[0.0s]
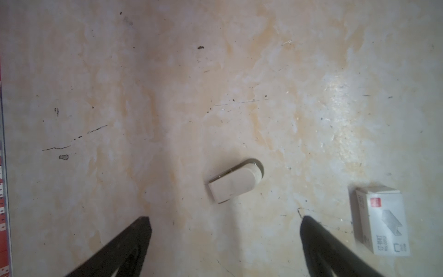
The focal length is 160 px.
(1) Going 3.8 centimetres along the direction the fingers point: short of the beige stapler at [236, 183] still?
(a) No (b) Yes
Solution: b
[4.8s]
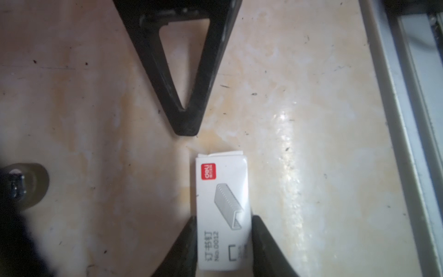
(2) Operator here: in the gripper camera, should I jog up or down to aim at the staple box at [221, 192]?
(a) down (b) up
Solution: b
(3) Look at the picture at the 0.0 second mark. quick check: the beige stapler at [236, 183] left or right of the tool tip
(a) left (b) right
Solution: b
